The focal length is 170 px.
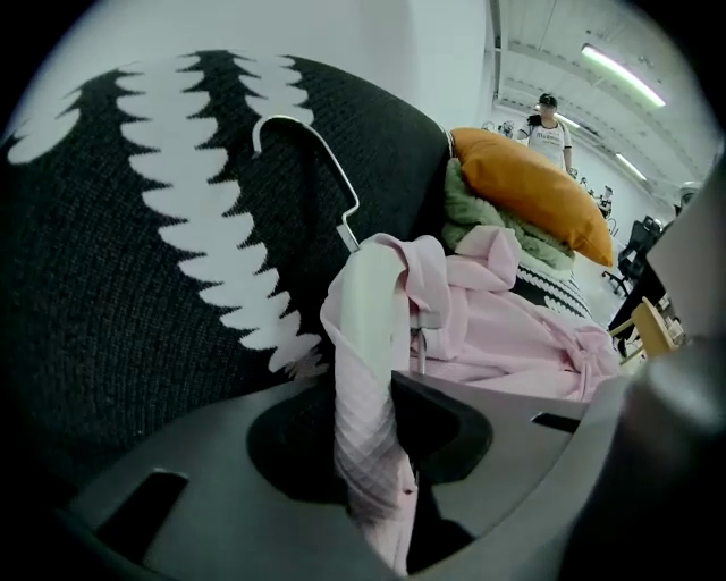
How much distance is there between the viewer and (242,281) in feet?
0.295

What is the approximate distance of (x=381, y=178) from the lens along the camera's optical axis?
17.8 cm

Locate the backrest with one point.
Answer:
(124,250)

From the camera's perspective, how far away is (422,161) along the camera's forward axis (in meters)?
0.251

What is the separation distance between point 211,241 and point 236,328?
53 millimetres

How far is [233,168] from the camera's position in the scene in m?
0.069

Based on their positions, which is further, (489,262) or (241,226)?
(489,262)

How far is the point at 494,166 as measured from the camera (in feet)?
0.804

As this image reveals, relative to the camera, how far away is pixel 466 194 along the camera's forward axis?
309 mm

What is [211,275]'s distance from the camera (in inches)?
2.96

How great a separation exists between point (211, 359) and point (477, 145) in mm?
556

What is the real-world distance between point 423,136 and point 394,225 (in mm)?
211

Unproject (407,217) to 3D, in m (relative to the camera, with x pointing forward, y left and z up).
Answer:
(0.241, -0.066, 0.110)

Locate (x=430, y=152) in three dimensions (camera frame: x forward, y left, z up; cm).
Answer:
(27.2, -13.1, 27.2)

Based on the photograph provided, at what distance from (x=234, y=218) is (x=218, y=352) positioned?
80 millimetres

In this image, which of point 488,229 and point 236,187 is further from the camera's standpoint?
point 488,229

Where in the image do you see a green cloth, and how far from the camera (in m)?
(478, 209), 0.306 m

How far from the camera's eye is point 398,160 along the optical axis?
19.7 centimetres

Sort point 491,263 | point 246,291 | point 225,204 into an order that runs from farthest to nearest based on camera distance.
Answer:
1. point 491,263
2. point 246,291
3. point 225,204
